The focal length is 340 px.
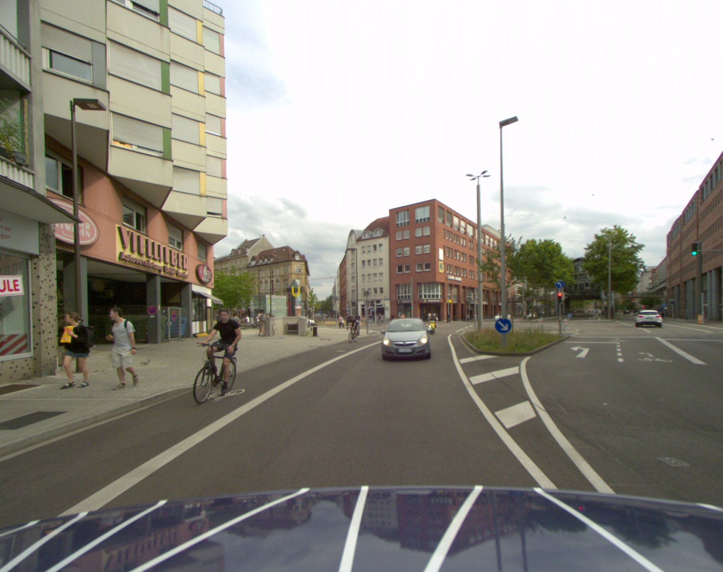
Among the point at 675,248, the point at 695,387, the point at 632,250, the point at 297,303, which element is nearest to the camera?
the point at 695,387

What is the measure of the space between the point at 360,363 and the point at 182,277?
1370cm

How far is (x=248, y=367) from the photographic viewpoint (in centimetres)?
1148

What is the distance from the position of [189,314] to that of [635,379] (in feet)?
72.8

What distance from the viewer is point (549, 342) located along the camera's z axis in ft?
52.4

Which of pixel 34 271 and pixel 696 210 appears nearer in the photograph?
pixel 34 271

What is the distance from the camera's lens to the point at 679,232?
70.7 m

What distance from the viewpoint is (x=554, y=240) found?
2534 inches

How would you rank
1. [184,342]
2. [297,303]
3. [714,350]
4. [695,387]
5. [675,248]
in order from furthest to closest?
[675,248]
[297,303]
[184,342]
[714,350]
[695,387]

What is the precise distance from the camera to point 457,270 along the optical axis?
69179 millimetres

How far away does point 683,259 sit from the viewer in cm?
6574

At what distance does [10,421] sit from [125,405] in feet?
5.06

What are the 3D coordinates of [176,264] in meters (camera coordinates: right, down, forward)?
(-10.40, -1.12, 19.31)

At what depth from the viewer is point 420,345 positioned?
39.0 feet

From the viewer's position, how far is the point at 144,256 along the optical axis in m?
15.9

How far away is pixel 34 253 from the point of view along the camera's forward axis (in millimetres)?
8186

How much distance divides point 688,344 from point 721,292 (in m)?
43.1

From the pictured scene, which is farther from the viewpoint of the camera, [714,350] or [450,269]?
[450,269]

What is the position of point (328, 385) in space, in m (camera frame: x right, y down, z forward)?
(-0.82, 2.50, 8.21)

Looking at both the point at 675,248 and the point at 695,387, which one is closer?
the point at 695,387

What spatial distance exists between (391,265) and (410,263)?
4329 mm

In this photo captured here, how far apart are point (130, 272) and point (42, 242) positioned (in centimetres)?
805

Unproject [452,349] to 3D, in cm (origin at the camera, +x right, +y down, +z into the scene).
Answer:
(422, 296, 1522)
